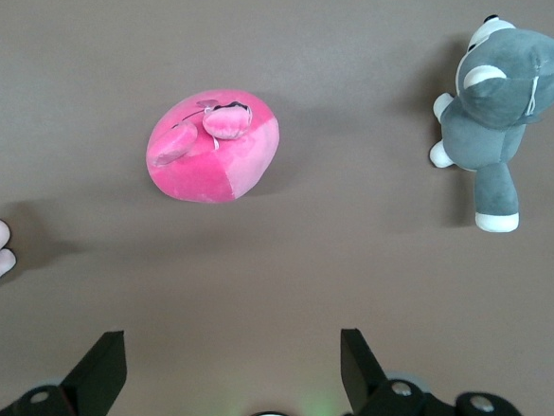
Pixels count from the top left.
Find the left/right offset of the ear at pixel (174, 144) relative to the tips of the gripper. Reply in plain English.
I'd say 0.075 meters to the left.
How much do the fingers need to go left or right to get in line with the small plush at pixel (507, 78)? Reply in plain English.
My estimate is 0.287 meters to the right.
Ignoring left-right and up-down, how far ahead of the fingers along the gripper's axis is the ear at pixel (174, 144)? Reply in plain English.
0.235 meters forward.
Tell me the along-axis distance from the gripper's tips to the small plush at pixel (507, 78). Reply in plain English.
Roughly 0.253 meters.
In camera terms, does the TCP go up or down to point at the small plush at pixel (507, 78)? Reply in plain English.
The gripper should go up.
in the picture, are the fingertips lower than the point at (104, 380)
No.
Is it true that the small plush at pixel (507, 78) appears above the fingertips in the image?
Yes.
